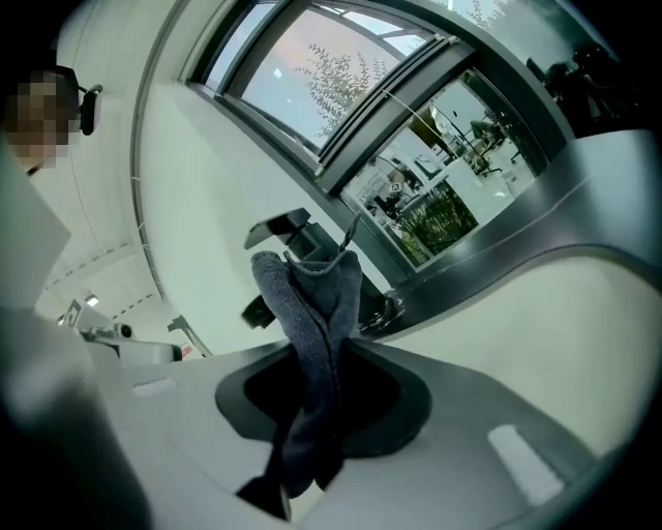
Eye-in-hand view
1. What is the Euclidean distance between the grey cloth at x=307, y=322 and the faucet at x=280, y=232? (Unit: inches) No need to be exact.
5
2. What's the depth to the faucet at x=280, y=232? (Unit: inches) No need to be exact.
7
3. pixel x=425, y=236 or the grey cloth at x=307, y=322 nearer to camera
grey cloth at x=307, y=322
